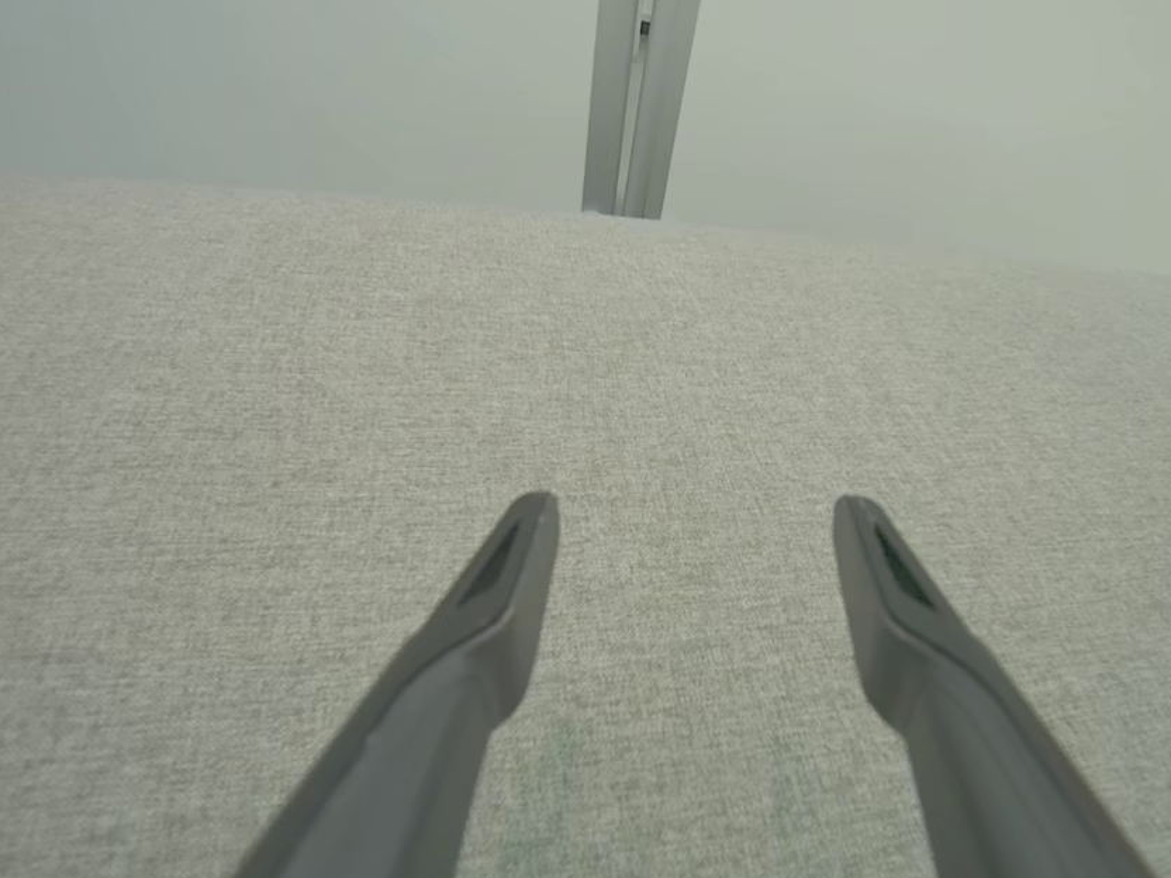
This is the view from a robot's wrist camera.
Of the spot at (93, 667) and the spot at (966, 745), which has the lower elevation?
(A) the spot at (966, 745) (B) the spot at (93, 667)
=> B
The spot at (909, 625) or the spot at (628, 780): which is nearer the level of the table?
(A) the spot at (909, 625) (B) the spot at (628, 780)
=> B
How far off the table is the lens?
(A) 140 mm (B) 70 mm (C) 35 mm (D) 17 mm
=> A
